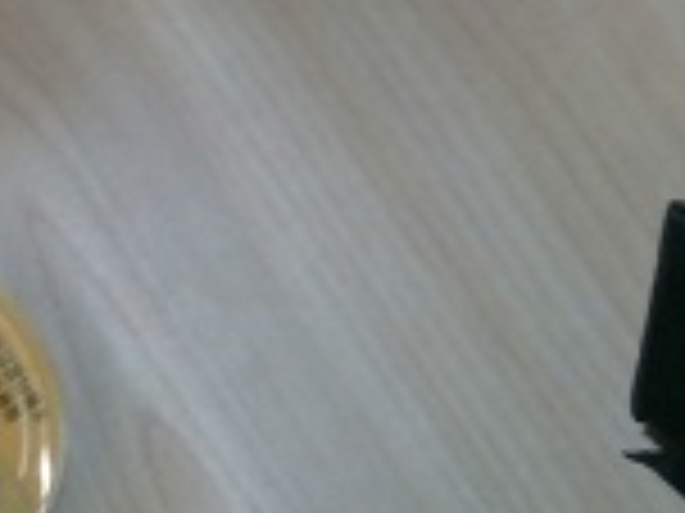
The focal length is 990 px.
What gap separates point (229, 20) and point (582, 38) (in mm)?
91

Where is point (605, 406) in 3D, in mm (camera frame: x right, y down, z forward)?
(56, 33, 236)

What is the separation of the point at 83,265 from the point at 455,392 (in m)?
0.085

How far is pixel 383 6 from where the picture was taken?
0.793 ft

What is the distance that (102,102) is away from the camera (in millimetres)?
212

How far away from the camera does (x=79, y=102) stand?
8.27 inches

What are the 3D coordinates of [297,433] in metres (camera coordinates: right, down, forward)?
(-0.010, 0.037, 0.210)

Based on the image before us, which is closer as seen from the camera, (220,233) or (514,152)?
(220,233)

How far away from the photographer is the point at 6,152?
0.202 metres

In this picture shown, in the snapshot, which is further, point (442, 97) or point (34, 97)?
point (442, 97)

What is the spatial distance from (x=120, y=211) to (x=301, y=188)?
0.042m

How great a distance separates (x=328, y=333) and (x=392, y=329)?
0.015m

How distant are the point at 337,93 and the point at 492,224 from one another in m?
0.047

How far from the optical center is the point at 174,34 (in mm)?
222

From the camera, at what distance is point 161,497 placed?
19.7 centimetres

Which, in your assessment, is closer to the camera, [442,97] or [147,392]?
[147,392]

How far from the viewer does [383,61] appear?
23.8cm

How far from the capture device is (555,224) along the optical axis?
243mm

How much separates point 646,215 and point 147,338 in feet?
0.408

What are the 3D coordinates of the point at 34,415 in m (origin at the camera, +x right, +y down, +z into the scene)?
(-0.055, 0.028, 0.170)

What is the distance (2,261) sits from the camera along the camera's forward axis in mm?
196
